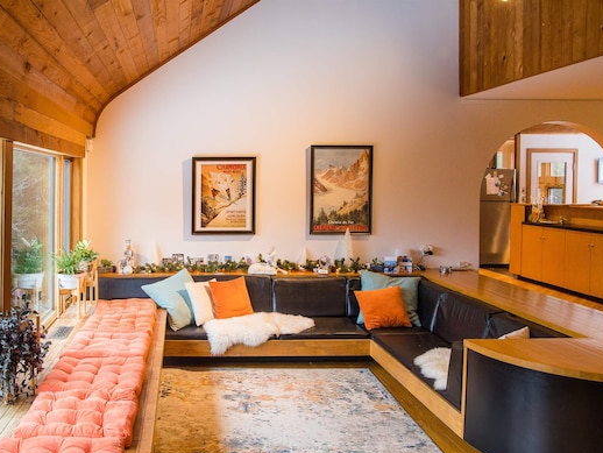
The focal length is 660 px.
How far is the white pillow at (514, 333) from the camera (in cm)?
404.3
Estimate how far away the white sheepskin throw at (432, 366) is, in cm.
462.5
